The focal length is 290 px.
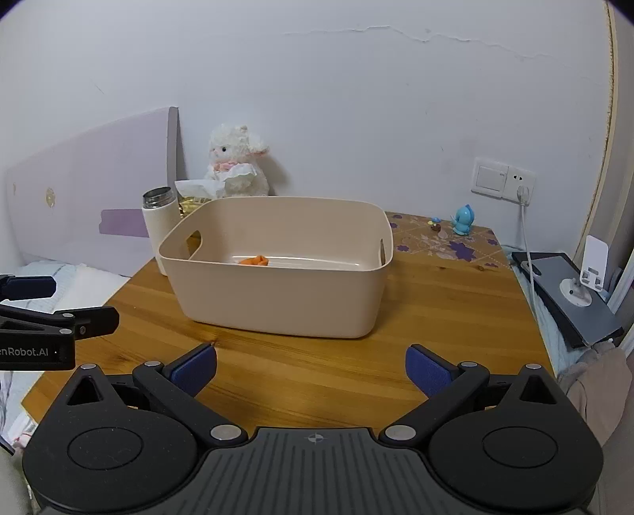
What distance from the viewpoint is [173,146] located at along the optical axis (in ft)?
2.297

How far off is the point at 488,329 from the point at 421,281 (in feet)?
0.487

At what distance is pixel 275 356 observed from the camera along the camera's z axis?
0.363 metres

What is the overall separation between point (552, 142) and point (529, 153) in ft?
0.270

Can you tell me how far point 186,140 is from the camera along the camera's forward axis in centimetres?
72.6

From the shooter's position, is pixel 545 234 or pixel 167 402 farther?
pixel 545 234

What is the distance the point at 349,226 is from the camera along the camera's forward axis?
487 millimetres

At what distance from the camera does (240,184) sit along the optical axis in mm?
636

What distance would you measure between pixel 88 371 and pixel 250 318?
0.970 ft

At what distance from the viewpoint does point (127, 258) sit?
34.24 inches

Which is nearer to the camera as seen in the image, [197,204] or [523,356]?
[523,356]

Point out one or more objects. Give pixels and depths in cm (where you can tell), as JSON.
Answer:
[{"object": "blue figurine", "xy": [463, 220], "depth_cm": 61.8}, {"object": "phone stand", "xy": [587, 277]}]

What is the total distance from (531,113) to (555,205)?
259 mm

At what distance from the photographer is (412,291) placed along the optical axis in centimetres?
46.9

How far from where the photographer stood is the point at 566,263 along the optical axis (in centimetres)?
60.4

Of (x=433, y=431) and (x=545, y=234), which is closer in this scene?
(x=433, y=431)

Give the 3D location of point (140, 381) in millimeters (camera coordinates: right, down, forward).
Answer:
(-54, 31, 73)

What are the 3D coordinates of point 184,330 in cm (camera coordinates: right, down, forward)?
(-19.4, 7.7, 39.4)
